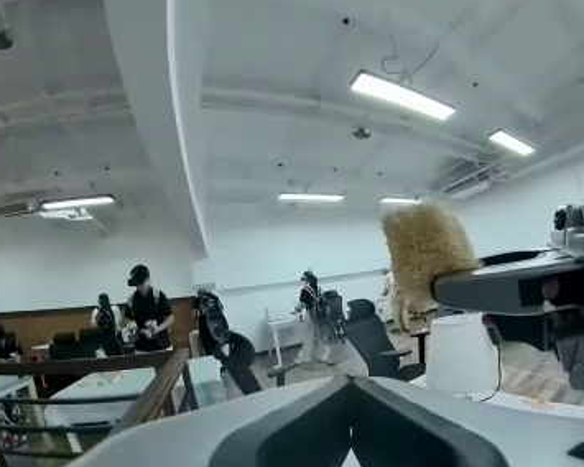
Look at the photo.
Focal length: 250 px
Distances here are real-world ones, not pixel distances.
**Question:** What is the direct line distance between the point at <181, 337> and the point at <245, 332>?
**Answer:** 1.19 m.

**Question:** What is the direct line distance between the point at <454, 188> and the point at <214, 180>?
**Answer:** 5.00 m.

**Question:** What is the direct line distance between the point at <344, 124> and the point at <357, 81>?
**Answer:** 1.39 m.

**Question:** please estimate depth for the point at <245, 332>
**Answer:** 4.65 m.

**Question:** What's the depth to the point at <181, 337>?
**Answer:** 4.32 m.

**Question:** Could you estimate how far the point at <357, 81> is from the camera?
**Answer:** 1.78 m.

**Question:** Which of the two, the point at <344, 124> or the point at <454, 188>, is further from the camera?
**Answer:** The point at <454, 188>.

